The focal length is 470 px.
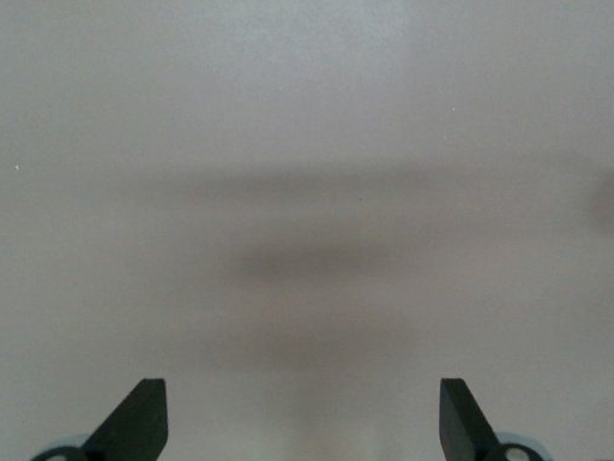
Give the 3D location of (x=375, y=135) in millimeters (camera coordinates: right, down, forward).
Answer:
(79, -109, 523)

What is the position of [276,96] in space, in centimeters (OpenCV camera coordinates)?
(-3.3, -14.8, 51.1)

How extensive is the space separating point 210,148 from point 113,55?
139 mm

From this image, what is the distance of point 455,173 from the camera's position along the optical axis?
1.760ft

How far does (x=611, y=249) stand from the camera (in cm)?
56.6

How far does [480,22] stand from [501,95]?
8.3 centimetres

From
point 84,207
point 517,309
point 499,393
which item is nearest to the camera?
point 84,207

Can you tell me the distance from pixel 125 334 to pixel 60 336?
83 millimetres

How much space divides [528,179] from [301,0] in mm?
329

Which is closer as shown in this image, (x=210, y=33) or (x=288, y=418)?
(x=210, y=33)

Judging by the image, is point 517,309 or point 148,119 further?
point 517,309

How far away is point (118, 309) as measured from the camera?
1.984 feet

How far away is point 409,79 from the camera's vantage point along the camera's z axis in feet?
1.645

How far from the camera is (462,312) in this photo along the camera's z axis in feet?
1.964

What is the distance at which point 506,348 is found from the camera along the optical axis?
61.6 centimetres

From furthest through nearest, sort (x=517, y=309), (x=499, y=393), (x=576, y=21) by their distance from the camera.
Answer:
(x=499, y=393) → (x=517, y=309) → (x=576, y=21)

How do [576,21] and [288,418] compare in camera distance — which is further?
[288,418]

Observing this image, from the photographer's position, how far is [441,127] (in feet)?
1.703

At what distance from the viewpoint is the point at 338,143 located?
1.730 feet

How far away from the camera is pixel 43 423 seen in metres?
0.667

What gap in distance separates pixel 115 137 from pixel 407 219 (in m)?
0.349

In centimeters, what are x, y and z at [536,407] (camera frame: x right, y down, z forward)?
(32.6, 25.1, 64.8)

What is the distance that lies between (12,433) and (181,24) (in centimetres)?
59.8
